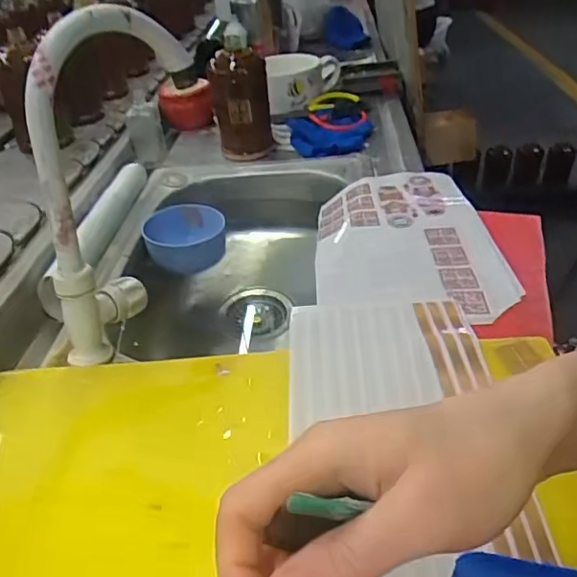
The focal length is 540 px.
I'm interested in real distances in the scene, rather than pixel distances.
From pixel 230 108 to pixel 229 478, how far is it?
0.630 metres

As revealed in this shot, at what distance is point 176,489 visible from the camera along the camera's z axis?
391 millimetres

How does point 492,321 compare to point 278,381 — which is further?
point 492,321

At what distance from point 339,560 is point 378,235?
0.497m

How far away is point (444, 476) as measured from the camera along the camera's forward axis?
0.602 feet

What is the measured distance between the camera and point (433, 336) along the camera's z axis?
482 millimetres

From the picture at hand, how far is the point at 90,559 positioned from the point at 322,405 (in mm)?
265

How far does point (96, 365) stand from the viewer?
49.6 centimetres

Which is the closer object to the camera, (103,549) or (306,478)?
(306,478)

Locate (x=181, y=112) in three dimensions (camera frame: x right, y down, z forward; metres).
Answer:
(-0.200, -0.330, 1.006)

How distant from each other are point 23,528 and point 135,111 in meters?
0.665

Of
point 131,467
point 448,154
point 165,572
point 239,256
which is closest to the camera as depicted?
point 165,572

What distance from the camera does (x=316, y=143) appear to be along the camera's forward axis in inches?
35.76

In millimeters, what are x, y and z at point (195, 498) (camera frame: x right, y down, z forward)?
(-67, 150, 383)

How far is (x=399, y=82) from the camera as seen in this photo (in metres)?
1.143

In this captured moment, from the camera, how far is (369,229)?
655mm

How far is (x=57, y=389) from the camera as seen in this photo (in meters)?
0.479

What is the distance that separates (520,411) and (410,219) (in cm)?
49.1

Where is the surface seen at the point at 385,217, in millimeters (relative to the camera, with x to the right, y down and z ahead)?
(123, -90, 679)

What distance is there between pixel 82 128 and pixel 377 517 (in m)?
0.968

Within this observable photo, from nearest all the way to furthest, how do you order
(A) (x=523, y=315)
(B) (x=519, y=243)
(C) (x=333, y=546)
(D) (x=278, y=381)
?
(C) (x=333, y=546) < (D) (x=278, y=381) < (A) (x=523, y=315) < (B) (x=519, y=243)

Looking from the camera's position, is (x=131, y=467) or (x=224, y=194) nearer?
(x=131, y=467)

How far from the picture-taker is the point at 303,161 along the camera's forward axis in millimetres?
860
